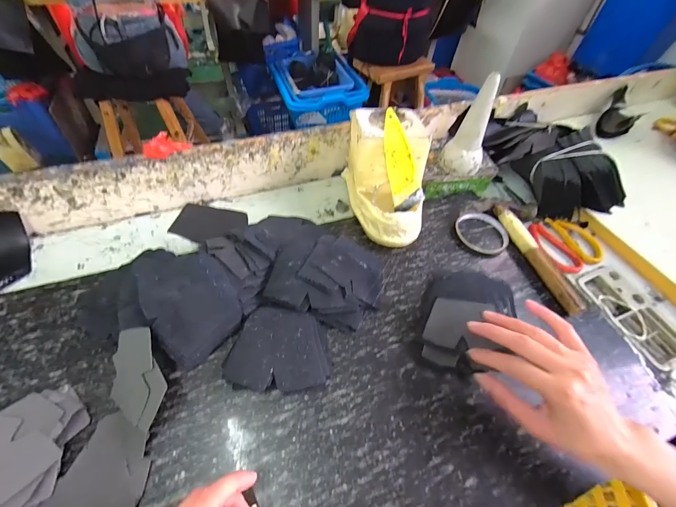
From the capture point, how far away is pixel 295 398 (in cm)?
31.8

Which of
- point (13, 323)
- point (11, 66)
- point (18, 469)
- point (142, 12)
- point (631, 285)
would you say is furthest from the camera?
point (11, 66)

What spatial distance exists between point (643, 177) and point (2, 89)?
2327mm

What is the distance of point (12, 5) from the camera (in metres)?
1.04

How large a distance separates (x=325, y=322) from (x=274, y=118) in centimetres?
178.2

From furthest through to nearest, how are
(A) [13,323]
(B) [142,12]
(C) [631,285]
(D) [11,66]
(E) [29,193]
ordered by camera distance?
1. (D) [11,66]
2. (B) [142,12]
3. (C) [631,285]
4. (E) [29,193]
5. (A) [13,323]

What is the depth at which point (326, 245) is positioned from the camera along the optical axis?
38.8 cm

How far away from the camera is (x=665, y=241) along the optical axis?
67.7cm

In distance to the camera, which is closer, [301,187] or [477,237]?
[477,237]

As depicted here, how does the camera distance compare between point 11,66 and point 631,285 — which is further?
point 11,66

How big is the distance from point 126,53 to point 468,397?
1.48 m

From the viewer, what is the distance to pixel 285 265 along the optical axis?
369 mm

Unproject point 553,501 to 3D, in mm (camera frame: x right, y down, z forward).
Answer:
(208, 239, 293)

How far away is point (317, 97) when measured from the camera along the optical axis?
1418mm

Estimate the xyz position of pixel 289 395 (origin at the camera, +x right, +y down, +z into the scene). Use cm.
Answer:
(-5.1, 15.0, 32.0)

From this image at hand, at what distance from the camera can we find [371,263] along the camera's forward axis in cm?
41.3

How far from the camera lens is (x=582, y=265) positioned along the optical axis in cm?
48.3

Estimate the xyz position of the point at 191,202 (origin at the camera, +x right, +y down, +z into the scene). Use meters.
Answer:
(-0.237, -0.083, 0.492)

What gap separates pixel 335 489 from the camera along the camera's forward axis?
27.6 cm

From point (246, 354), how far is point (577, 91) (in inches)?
35.00

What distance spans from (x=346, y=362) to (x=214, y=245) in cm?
21.3

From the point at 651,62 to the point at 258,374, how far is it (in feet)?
9.26

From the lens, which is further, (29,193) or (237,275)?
(29,193)
